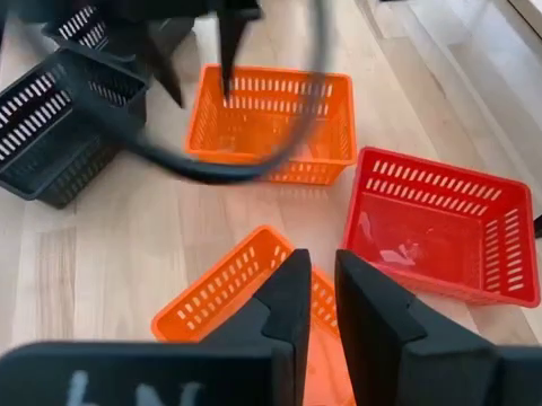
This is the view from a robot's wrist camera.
Which lies at a greater distance from the gripper's fingertips, the black basket at (29, 142) or the orange basket at (239, 128)?
a. the black basket
b. the orange basket
a.

Along the image's horizontal axis, which side of the jaws does the red basket at (438, 227) fall on?
a. right
b. left
a.

Does a forward move of 100 mm take the gripper's fingertips past the red basket at (438, 227)?
a. Yes
b. No
b.

As seen in the frame, should the black basket at (29, 142) be carried up or down to reach the red basket at (438, 227)?
a. up
b. down
b.

